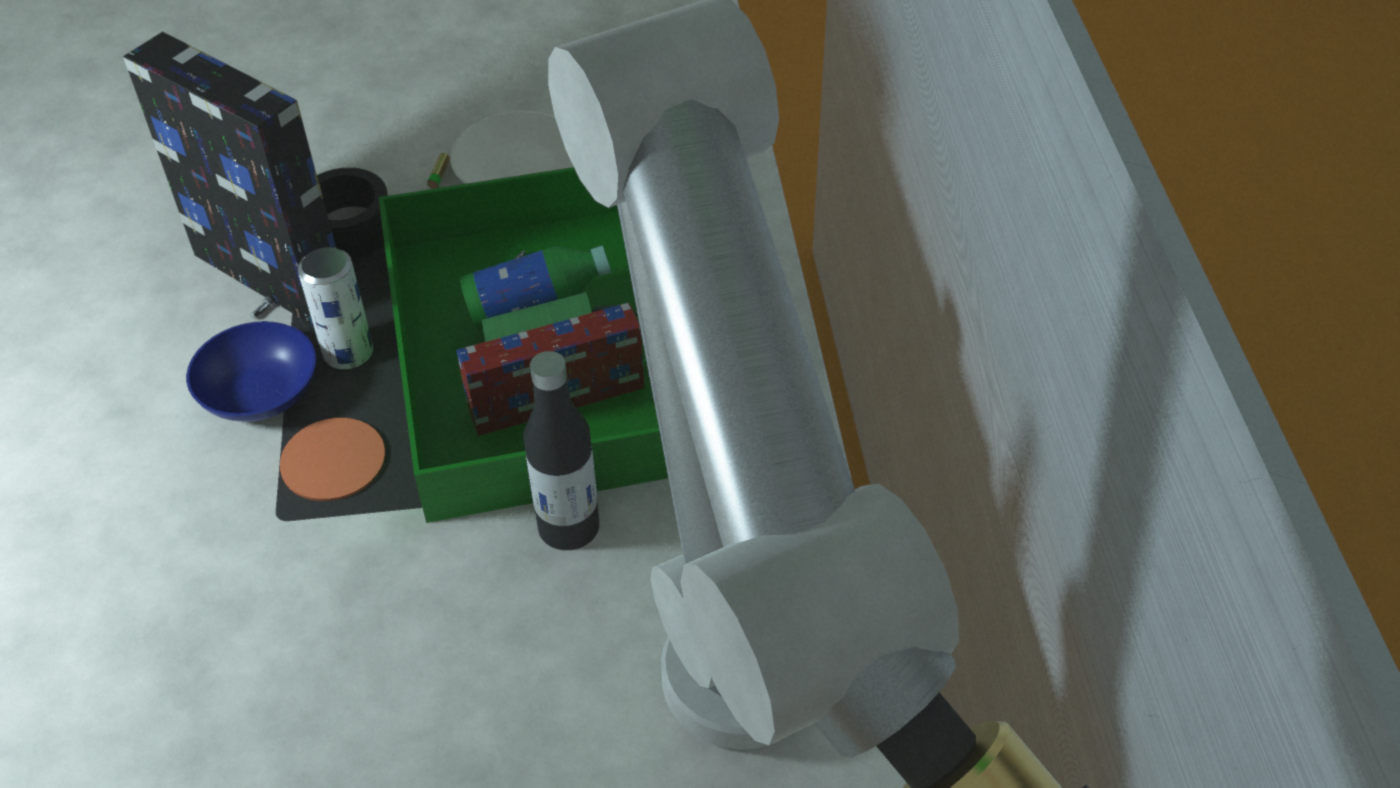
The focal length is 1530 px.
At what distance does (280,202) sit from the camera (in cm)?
152.3

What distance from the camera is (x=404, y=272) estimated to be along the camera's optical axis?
1.708m

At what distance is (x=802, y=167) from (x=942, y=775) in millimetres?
2051

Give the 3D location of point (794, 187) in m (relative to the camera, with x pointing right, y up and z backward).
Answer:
(0.170, 0.371, -2.747)

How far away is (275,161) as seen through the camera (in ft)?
4.892

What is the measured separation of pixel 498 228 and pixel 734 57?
0.820 meters

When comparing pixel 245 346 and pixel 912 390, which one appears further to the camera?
pixel 912 390

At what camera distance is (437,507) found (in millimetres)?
1468

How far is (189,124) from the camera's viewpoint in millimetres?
1533

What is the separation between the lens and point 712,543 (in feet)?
3.871

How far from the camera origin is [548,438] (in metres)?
1.344

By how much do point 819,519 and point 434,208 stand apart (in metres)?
0.984

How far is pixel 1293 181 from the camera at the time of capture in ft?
8.990

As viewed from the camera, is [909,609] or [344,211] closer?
[909,609]

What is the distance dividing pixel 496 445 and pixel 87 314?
1.657 ft

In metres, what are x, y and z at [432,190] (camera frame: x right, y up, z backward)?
(-0.296, 0.225, -1.690)
